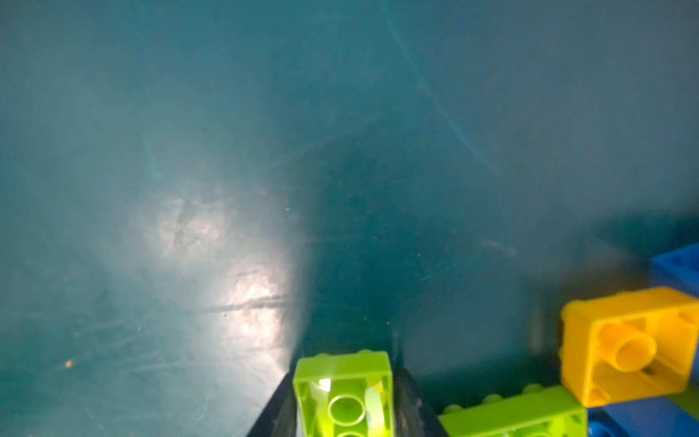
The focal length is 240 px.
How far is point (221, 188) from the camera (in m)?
0.073
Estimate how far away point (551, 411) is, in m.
0.080
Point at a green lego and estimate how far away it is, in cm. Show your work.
Pixel: (343, 386)
Edge pixels: (296, 397), (392, 392)
Span in pixels = sqrt((392 - 296)**2 + (397 - 392)**2) = 96 px
Actual span ~ 3.1 cm
Depth = focal length * actual span / span in pixels = 240 * 3.1 / 96 = 7.8 cm
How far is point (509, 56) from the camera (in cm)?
6.3
